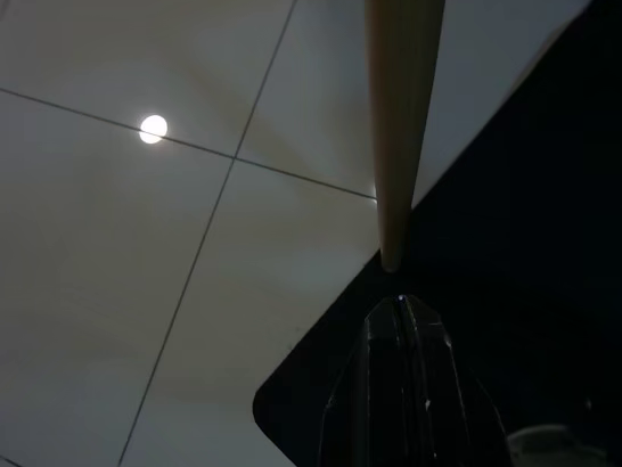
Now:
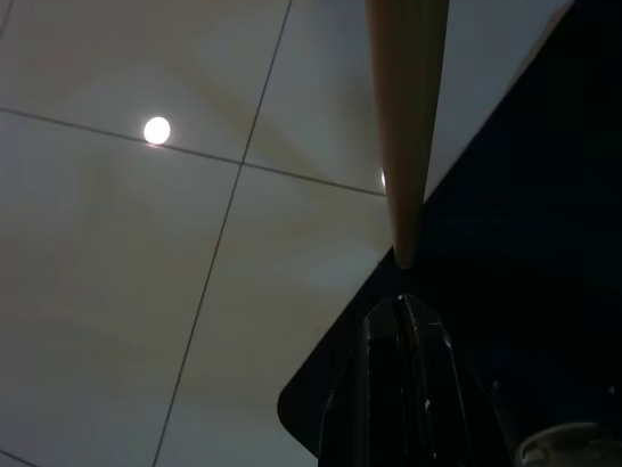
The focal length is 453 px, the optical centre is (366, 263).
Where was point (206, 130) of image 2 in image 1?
[201, 124]
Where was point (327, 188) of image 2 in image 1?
[318, 188]
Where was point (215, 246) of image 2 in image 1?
[202, 240]
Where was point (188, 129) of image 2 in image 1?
[183, 122]
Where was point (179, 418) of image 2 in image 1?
[151, 412]
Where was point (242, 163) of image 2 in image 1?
[234, 158]
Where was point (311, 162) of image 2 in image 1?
[304, 161]
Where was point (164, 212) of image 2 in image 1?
[152, 202]
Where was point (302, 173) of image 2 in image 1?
[294, 172]
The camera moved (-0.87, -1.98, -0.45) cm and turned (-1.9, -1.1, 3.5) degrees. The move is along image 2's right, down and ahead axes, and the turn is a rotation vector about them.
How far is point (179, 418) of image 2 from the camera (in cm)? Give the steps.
Match in image 1: (151, 412)
Lens distortion: small
Without the rotation = (151, 412) rotated by (1.9, 1.1, -3.5) degrees = (173, 407)
Shift in y = 407 − 418 = -11 px
Pixels from centre = 407 − 263 = 144 px
Depth = (focal length × move down − pixels from centre × move ahead) ÷ shift = (453 × (-1.98) − 144 × (-0.45)) ÷ (-11) = (-896.94 − (-64.8)) ÷ (-11) = -832.14 ÷ (-11) = 75.6 cm
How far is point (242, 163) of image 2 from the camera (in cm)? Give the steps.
Match in image 1: (234, 158)
Lens distortion: small
Without the rotation = (234, 158) rotated by (1.9, 1.1, -3.5) degrees = (236, 151)
Shift in y = 151 − 163 = -12 px
Pixels from centre = 151 − 263 = -112 px
Depth = (focal length × move down − pixels from centre × move ahead) ÷ shift = (453 × (-1.98) − (-112) × (-0.45)) ÷ (-12) = (-896.94 − 50.4) ÷ (-12) = -947.34 ÷ (-12) = 78.9 cm
